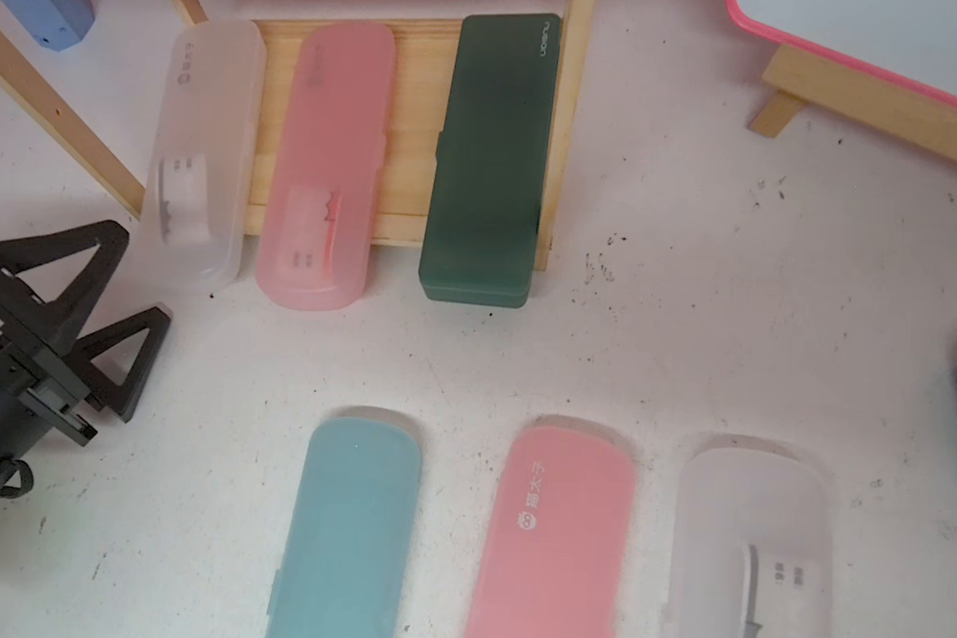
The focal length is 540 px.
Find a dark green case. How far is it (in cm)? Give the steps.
Position in the image: (492, 145)
Opposite edges: (471, 303), (514, 15)
Apparent span = sqrt((514 - 471)^2 + (303 - 15)^2) = 291 px
Actual span: about 19.8 cm
Distance from the camera = focal length * actual span / apparent span = 540 * 19.8 / 291 = 36.7 cm
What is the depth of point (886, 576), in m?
0.29
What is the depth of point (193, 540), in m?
0.36
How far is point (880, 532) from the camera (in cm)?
30.1
